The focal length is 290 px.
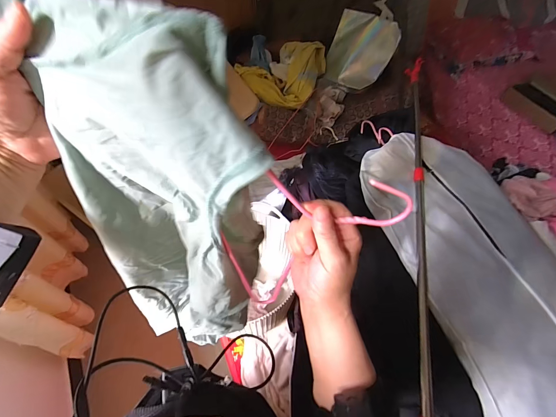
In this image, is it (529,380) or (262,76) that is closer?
(529,380)

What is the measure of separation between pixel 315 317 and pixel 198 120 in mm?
242

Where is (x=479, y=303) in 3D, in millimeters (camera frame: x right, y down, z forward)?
(482, 228, 713)

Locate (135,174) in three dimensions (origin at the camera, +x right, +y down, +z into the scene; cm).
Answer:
(-13.5, -3.2, 26.7)

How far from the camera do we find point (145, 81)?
178mm

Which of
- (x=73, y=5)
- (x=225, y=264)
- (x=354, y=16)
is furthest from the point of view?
(x=354, y=16)

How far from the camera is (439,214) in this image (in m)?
0.837

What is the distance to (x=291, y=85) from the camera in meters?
1.364

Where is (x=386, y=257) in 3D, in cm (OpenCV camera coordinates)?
(29.2, 13.4, 79.4)

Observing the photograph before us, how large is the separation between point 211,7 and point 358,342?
5.136 ft

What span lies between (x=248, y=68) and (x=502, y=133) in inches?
61.38

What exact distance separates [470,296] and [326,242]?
0.615m

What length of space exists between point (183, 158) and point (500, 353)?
82.9cm

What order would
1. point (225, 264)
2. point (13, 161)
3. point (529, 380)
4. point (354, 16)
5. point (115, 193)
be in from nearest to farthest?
1. point (13, 161)
2. point (115, 193)
3. point (225, 264)
4. point (529, 380)
5. point (354, 16)

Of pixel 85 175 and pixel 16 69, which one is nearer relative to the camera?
pixel 16 69

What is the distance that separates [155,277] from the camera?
435mm

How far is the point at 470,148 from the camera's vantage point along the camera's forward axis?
6.284 ft

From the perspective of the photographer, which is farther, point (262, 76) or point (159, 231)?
point (262, 76)

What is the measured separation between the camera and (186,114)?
0.637 ft

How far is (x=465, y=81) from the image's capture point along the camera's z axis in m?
1.906

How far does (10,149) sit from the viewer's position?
0.767 ft

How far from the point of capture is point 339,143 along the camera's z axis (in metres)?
1.103

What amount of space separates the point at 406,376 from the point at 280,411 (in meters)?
0.385
